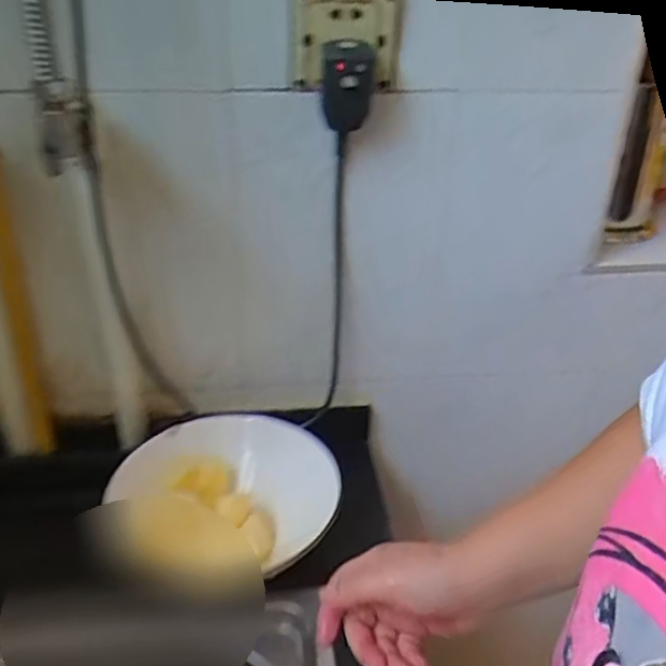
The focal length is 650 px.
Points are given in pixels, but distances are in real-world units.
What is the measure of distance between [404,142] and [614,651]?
42.0 cm

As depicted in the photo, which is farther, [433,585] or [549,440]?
[549,440]

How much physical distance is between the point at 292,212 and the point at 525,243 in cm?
23.8

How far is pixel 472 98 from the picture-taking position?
561 mm

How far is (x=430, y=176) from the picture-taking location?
57.9cm

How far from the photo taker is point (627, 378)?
0.759m

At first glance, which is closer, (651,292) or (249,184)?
(249,184)

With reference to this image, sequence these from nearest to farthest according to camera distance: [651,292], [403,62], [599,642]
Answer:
[599,642] < [403,62] < [651,292]

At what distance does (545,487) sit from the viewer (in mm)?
469

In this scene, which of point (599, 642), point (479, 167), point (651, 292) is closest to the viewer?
point (599, 642)

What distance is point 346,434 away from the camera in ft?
2.363

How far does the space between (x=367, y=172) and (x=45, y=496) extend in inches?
16.99

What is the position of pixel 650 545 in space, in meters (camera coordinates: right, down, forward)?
(0.128, 0.086, 0.263)

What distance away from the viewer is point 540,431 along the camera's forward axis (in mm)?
773

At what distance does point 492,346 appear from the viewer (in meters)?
0.712

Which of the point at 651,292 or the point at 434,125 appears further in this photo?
the point at 651,292

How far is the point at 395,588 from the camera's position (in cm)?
43.0

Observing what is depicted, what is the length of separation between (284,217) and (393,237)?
10.7cm

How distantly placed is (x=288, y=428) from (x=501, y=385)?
26.4 cm

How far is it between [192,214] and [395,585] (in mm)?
387

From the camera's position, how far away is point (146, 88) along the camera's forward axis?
537mm

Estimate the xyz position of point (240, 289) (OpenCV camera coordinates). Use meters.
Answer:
(-0.093, -0.043, 0.651)

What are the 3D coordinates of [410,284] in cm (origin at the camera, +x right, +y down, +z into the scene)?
(7.6, -4.7, 63.2)
